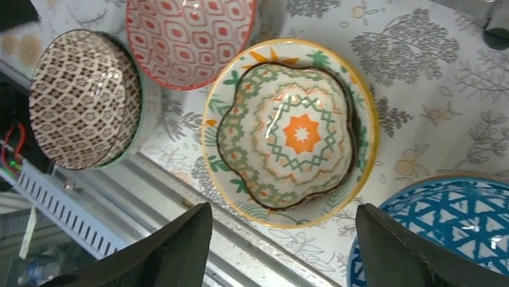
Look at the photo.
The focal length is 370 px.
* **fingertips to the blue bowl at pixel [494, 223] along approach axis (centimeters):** 2.2
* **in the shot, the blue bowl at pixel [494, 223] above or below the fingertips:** below
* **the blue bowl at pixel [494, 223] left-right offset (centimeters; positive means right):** 12.1
